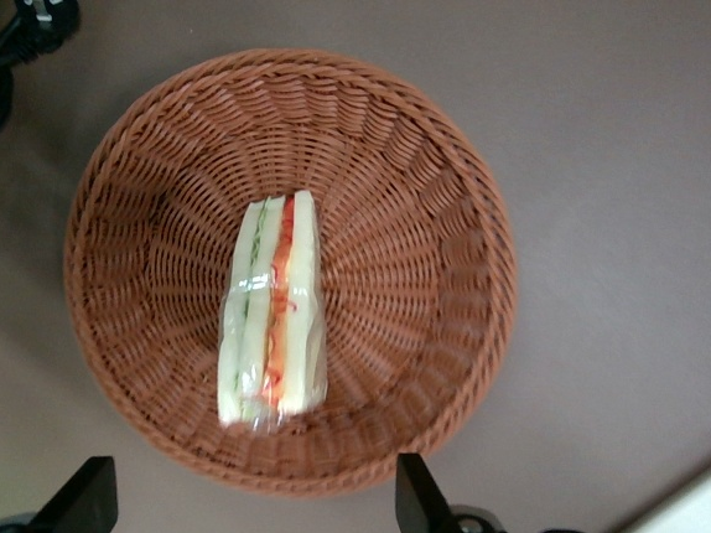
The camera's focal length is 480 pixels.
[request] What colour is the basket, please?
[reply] Reddish brown
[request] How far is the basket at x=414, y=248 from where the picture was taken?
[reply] Roughly 33.3 cm
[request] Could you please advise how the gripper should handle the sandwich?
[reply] Please grip it gently by its sides so that the soft bread isn't squashed.
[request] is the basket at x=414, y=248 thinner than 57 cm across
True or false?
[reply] True
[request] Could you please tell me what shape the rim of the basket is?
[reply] Round, like a circle
